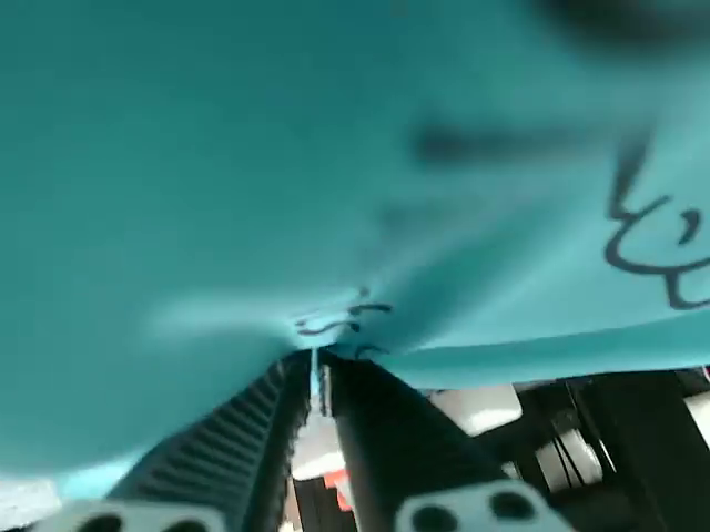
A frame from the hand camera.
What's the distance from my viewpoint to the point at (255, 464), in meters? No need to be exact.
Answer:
0.09 meters
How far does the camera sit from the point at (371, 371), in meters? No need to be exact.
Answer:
0.11 meters
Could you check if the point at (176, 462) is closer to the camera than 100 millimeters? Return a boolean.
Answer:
true
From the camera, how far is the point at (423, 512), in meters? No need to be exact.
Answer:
0.07 meters
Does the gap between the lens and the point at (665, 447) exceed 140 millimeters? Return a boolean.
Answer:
true
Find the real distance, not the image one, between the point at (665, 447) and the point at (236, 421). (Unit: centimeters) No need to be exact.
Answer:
23 centimeters
